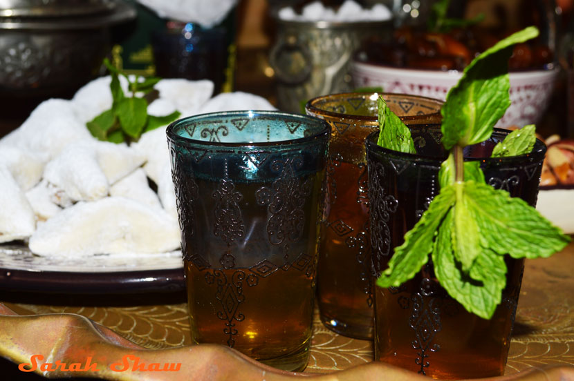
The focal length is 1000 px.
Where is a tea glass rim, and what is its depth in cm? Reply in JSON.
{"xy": [439, 160], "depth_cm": 32.9}
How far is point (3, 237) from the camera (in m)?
0.460
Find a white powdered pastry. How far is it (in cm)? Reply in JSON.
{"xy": [106, 230], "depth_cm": 45.7}
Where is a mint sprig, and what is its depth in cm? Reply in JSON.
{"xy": [468, 199], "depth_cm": 32.0}
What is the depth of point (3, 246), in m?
0.462
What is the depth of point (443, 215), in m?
0.323
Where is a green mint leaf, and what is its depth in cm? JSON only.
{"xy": [480, 94], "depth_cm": 32.0}
